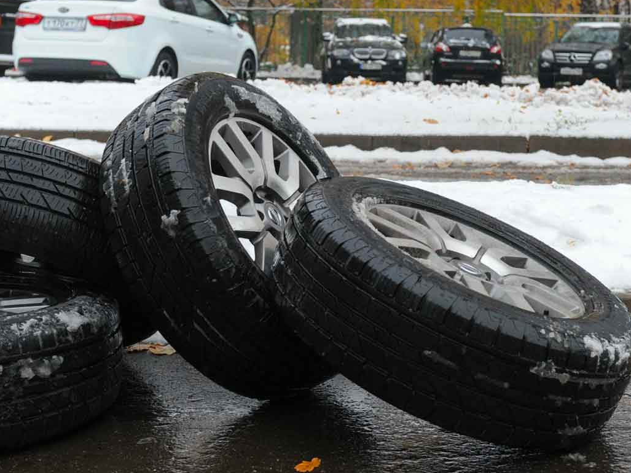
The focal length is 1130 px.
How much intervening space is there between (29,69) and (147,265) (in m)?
12.3

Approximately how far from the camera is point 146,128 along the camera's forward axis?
3.71 m

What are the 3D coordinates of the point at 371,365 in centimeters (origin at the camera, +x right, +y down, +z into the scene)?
(16, 36, 322)

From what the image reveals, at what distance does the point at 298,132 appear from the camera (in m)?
4.53

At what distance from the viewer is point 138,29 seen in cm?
1459

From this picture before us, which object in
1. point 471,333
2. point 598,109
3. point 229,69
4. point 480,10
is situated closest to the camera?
point 471,333

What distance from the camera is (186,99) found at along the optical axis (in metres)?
3.87

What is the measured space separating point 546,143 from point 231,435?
863cm

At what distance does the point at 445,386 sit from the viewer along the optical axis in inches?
124

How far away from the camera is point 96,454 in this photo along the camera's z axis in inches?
128

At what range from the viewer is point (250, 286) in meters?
3.48

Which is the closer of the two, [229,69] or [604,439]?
[604,439]

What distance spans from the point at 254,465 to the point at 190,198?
2.78ft

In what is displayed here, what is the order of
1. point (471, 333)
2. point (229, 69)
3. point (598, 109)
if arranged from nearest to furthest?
point (471, 333) → point (598, 109) → point (229, 69)

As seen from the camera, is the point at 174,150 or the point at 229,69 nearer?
the point at 174,150

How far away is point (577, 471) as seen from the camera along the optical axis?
3244 mm

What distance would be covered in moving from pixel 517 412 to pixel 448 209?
1169 millimetres

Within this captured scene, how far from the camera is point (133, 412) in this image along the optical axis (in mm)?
3673

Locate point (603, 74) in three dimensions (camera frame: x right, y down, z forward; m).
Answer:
(6.54, -3.70, 26.12)

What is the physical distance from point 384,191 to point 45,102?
9224mm

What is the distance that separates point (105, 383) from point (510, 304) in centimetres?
127

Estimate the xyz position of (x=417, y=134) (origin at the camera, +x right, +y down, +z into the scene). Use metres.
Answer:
(1.02, -1.02, 11.42)

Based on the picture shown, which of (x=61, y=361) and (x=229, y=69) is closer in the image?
(x=61, y=361)
